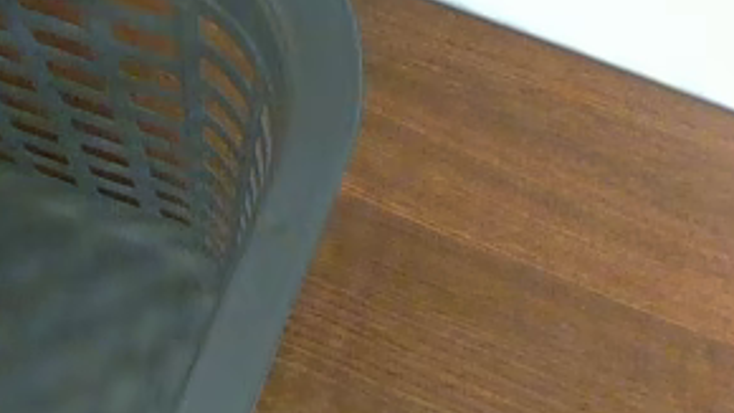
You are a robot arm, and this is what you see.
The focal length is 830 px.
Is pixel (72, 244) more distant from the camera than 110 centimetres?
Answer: no
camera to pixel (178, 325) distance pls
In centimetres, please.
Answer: 43.4 centimetres
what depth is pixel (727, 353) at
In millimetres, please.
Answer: 485 millimetres
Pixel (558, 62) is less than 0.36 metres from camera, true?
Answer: no
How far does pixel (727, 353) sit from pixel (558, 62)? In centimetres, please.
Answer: 20.7 centimetres
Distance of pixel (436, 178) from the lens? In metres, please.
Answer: 0.504 metres
